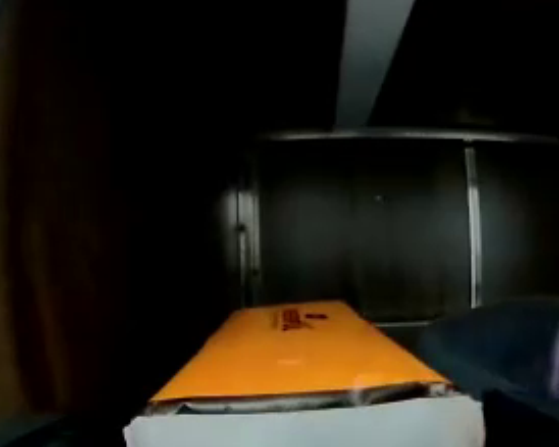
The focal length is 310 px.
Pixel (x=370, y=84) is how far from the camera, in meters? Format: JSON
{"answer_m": 0.329}
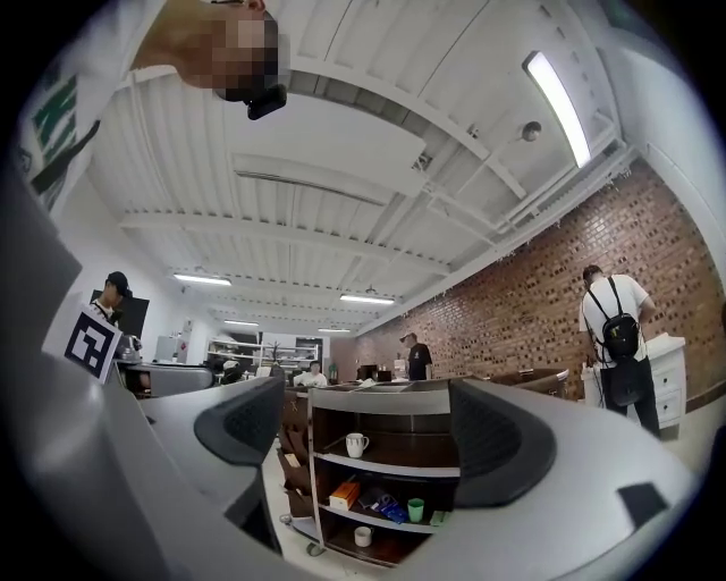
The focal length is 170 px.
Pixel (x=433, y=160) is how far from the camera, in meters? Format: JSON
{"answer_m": 1.408}
